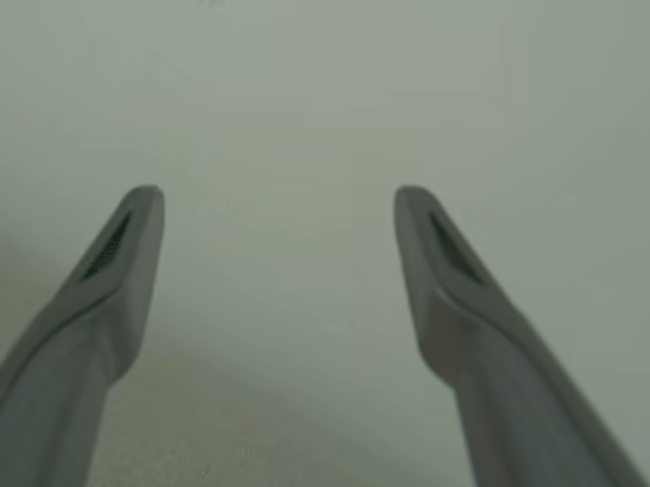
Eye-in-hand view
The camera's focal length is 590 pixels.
As for the spot at pixel (5, 474) and the spot at pixel (234, 144), the farther away is the spot at pixel (234, 144).
The depth of the spot at pixel (391, 368) is 22.3 in.
From where the picture was taken, the spot at pixel (273, 461) is about 16.2 in away.
The camera is separated from the spot at pixel (180, 16) by 19.9 in.
The extra depth of the spot at pixel (537, 309) over the spot at pixel (538, 49) is 2.7 in.
